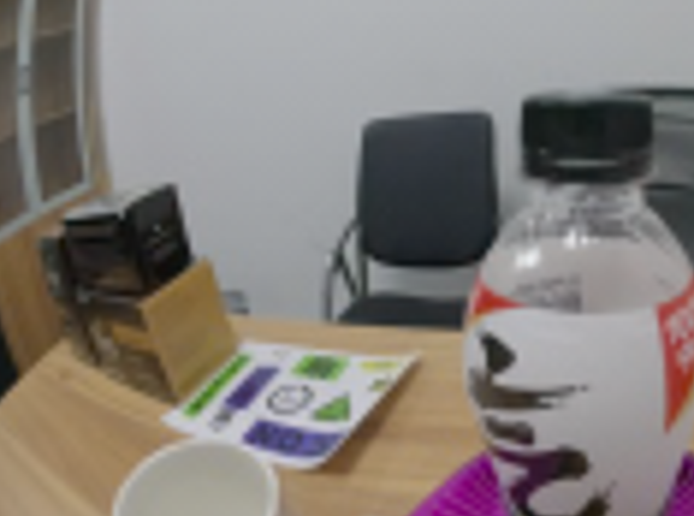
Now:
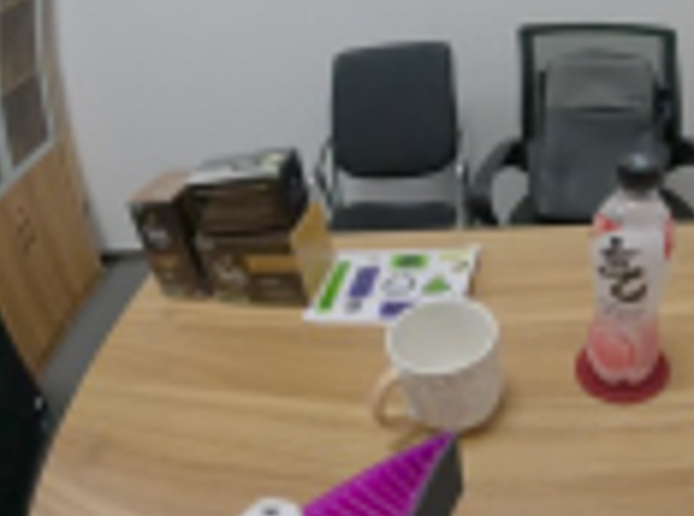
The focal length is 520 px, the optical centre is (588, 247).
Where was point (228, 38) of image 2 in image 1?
[262, 101]
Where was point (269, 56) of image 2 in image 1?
[304, 124]
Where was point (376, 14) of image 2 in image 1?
[416, 83]
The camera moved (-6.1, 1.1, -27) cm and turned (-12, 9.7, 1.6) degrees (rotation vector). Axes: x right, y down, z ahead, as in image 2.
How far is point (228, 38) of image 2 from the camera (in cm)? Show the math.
In image 1: (262, 101)
Lens distortion: too large to triangulate
Depth by eye ≈ 137.7 cm
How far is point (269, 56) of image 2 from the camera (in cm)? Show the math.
In image 1: (304, 124)
Lens distortion: too large to triangulate
Depth by eye ≈ 145.4 cm
